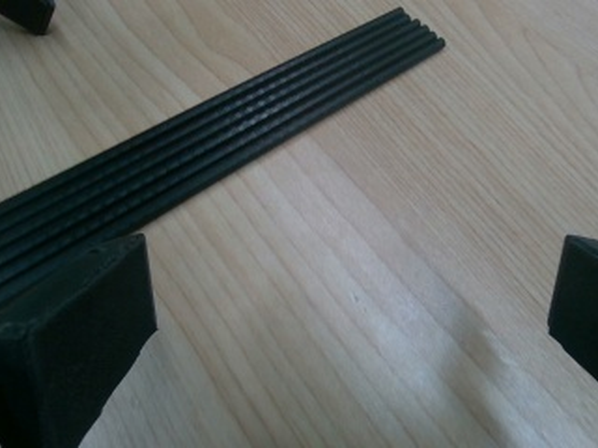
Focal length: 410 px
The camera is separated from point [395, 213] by 14 centimetres.
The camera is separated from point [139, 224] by 14 centimetres.
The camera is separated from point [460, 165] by 14 centimetres.
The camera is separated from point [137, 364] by 12 centimetres.
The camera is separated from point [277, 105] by 15 centimetres.
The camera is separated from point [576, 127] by 15 centimetres.
